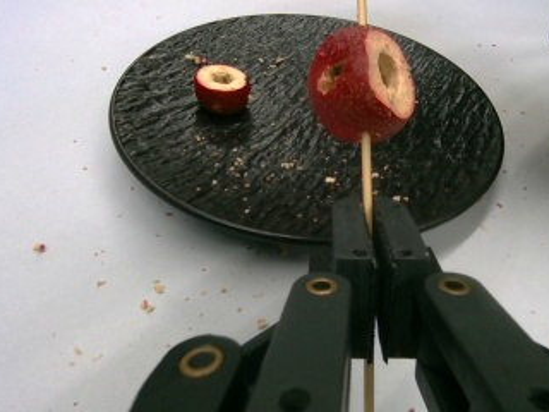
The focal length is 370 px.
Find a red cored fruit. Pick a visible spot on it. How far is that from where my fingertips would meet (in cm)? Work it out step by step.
Where the fingertips would meet: at (359, 230), depth ≈ 11.4 cm
Red cored fruit: at (361, 90), depth ≈ 8.5 cm
Ahead = object depth − fingertip depth = 8.5 − 11.4 = -2.9 cm
Right of the fingertips ≈ -0.2 cm
Down from the fingertips ≈ -3.4 cm
Straight-line distance = √(ahead² + right² + down²) = √((-2.9)² + (-0.2)² + (-3.4)²) = 4.5 cm
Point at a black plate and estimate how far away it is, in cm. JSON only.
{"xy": [241, 167], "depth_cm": 17.6}
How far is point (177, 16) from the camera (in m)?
0.304
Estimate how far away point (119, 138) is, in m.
0.165
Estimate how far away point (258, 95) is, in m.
0.225
